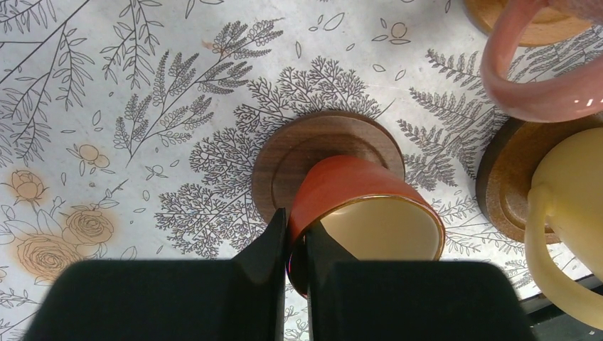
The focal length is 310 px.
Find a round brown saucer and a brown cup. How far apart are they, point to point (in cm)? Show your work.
Round brown saucer: pixel (327, 134), depth: about 16.4 cm
Brown cup: pixel (377, 218), depth: about 15.3 cm
Difference across the image: about 5.0 cm
Depth difference = 16.4 - 15.3 = 1.1 cm
Total distance = sqrt(difference across the image^2 + depth difference^2) = sqrt(5.0^2 + 1.1^2) = 5.1 cm
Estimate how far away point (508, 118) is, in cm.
17.3
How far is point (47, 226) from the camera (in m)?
0.186
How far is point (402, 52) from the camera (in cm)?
15.2
